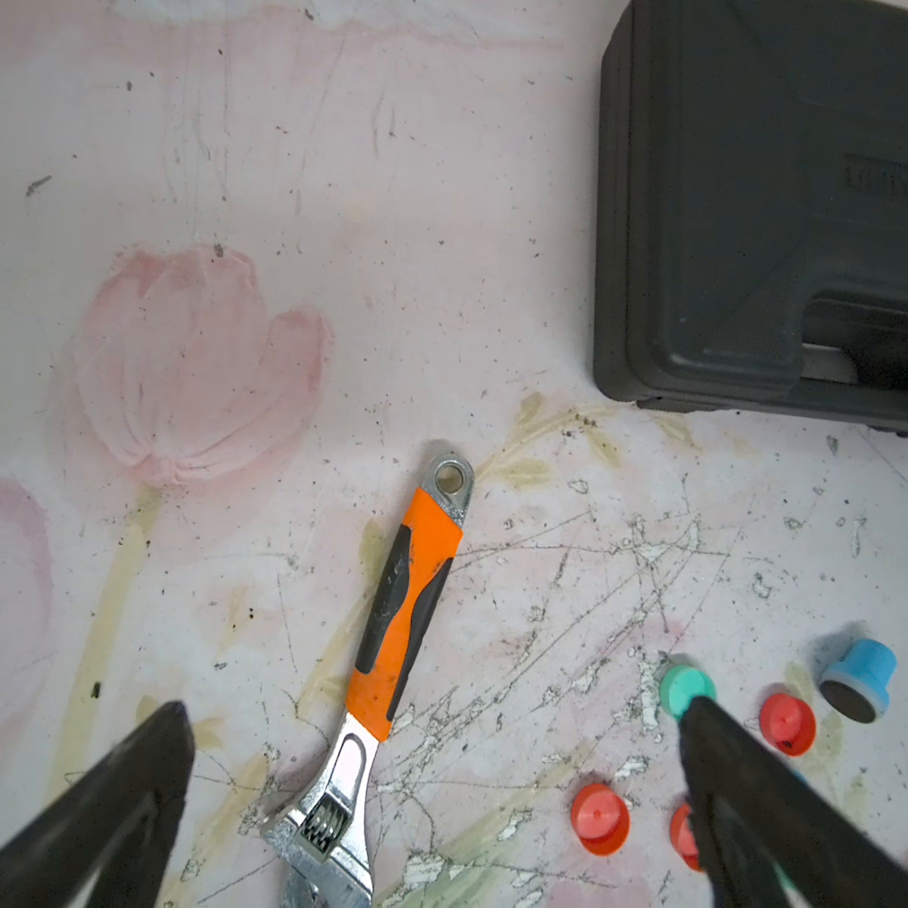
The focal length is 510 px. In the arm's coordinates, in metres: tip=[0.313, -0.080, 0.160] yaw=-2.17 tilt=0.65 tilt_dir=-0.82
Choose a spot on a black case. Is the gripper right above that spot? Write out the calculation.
Black case: pixel (843, 191)
Going straight down, the gripper lands at: (388, 615)
Error right in the image ≈ 0.192 m
Error up in the image ≈ 0.171 m
Image right, in the arm's axes = (cos(yaw), sin(yaw)) = (cos(-2.17), sin(-2.17)) = (-0.564, -0.826)
Image up, in the arm's axes = (-sin(yaw), cos(yaw)) = (0.826, -0.564)
Move = error right · image right + error up · image up = 0.192 · (-0.564, -0.826) + 0.171 · (0.826, -0.564) = (0.033, -0.255) m
New position = tip + move = (0.313, -0.080) + (0.033, -0.255) = (0.346, -0.335) m
Distance to move = √(0.033² + (-0.255)²) = 0.257 m
Lined up (within 0.02 m)? 0.257 ≥ 0.02, so no
